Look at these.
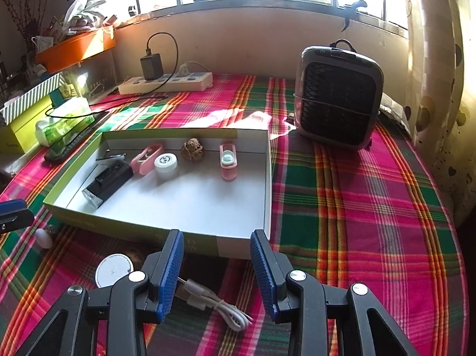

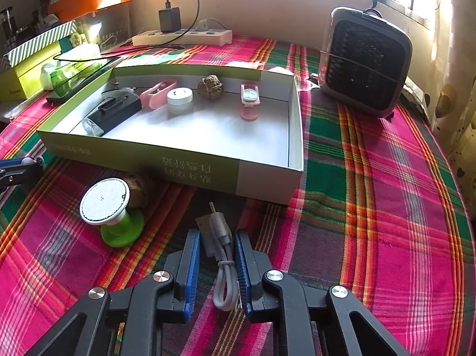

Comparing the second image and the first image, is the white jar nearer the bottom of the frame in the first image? Yes.
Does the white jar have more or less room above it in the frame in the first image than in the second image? More.
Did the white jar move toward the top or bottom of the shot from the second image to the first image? Bottom.
